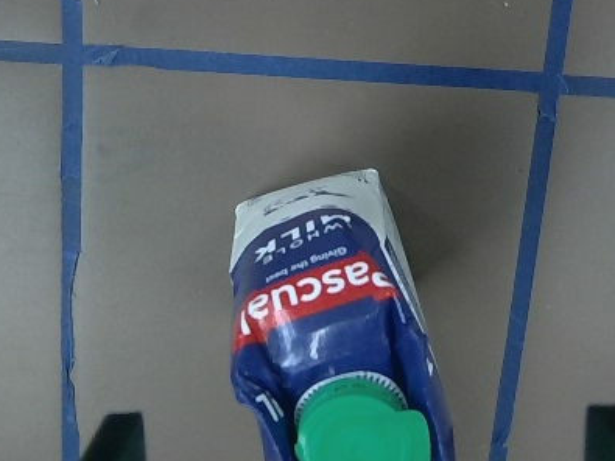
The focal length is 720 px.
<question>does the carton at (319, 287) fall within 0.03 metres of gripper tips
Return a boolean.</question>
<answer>false</answer>
